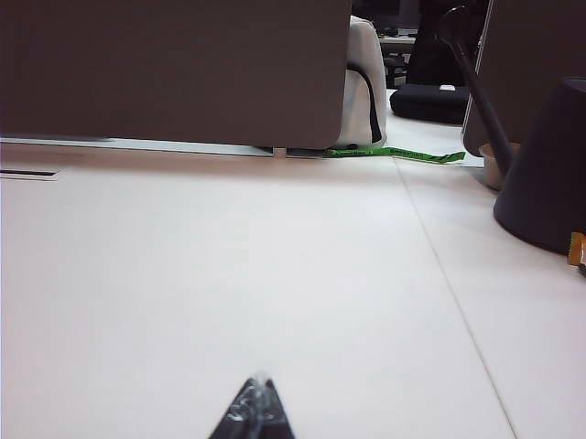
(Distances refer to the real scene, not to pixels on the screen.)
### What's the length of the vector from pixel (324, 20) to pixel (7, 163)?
Around 0.527 m.

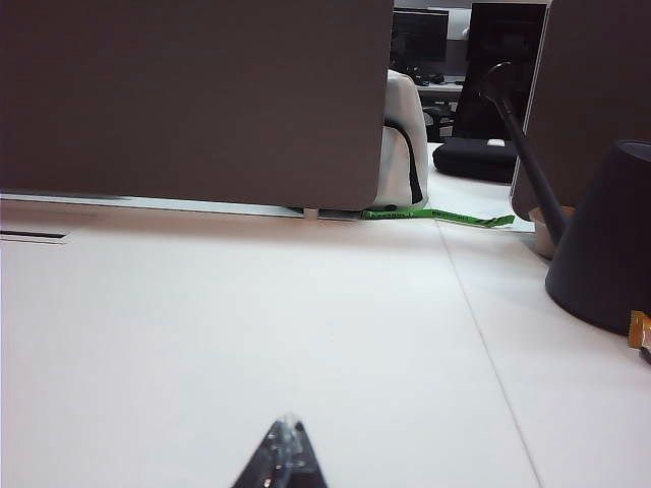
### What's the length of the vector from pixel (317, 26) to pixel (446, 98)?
Around 3.215 m.

